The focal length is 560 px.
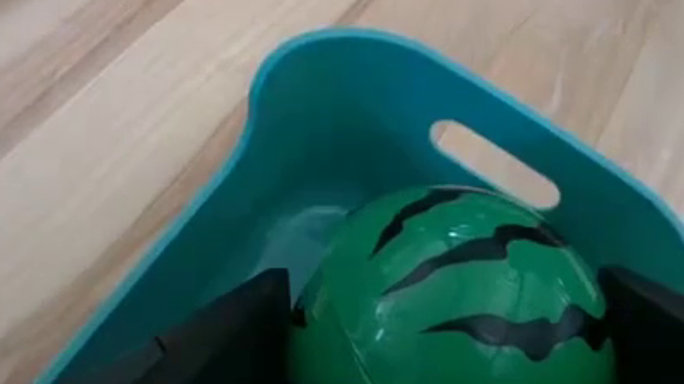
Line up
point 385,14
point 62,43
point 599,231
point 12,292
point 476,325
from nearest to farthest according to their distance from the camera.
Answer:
point 476,325 < point 599,231 < point 12,292 < point 62,43 < point 385,14

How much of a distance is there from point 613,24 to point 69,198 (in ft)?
0.662

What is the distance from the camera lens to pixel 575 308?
0.081 meters

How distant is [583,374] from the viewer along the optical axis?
7.8cm

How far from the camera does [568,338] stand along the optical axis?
0.078 m

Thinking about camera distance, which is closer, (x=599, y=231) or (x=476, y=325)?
(x=476, y=325)

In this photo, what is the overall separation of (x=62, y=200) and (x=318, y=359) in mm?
101

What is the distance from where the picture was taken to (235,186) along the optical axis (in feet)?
0.409

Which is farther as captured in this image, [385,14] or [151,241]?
[385,14]

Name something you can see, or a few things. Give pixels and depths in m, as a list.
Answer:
- dark green striped ball (455, 330): 0.077 m

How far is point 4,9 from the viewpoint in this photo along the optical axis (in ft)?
0.567

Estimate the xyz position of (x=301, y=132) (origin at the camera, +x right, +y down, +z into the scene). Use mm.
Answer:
(-9, -14, 132)

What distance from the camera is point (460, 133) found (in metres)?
0.181

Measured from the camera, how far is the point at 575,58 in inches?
7.93

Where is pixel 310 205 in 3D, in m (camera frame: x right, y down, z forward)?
(-0.008, 0.004, 0.155)

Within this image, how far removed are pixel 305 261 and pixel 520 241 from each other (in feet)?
0.252

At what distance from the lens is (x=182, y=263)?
0.122m

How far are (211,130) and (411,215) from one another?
0.310ft
